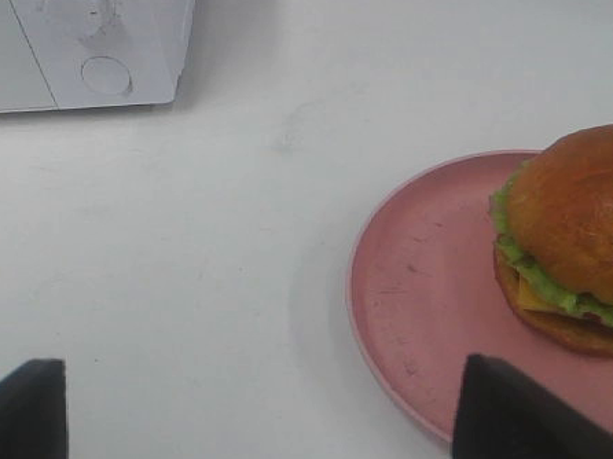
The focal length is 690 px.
<question>How far off is the burger at (x=605, y=235) from whoever took this picture?</question>
<answer>About 31.9 centimetres</answer>
<question>Along the viewing direction, how far away is the pink plate at (x=425, y=285)?</question>
<answer>About 41.3 centimetres</answer>
<question>What's the 3D distance the burger at (x=605, y=235) to the pink plate at (x=425, y=285)?</question>
<answer>About 11.7 centimetres</answer>
<question>Depth estimate for the spot at pixel (x=17, y=230), please.</question>
<answer>About 46.6 centimetres</answer>
<question>camera distance: the spot at pixel (x=118, y=6) less than the spot at pixel (x=538, y=87)? Yes or no?</question>
<answer>Yes</answer>
